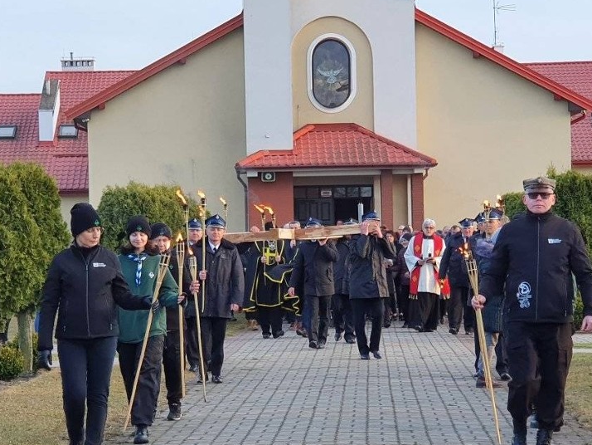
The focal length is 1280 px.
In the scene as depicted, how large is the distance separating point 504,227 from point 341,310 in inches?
495

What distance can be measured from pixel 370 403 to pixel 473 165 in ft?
74.3

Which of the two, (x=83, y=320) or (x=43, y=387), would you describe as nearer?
(x=83, y=320)

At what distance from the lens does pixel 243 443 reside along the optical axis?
10269mm

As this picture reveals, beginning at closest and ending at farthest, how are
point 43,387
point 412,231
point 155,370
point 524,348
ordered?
point 524,348
point 155,370
point 43,387
point 412,231

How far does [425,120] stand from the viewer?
34.7m

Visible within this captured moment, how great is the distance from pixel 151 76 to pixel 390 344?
52.2ft

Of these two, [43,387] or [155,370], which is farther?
[43,387]

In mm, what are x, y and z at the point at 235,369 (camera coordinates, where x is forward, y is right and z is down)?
(16896, -807, 1938)

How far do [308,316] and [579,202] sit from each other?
5.98 meters

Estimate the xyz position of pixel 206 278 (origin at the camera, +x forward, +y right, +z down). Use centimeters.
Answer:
(1457, -103, 64)

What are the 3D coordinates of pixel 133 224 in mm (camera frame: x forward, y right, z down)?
(11219, -1432, 18)

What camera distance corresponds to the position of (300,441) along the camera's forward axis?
10.3 m

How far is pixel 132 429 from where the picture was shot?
11498 millimetres

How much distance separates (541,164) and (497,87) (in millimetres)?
2392

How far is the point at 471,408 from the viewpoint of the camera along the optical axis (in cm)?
1238

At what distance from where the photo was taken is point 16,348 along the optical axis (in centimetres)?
1744

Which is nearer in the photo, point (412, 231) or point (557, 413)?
point (557, 413)

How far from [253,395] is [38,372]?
176 inches

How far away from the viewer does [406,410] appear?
12.2 m

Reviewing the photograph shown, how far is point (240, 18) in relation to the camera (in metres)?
34.1

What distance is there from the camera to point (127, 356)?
1114 centimetres

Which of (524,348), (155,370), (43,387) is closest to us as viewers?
(524,348)
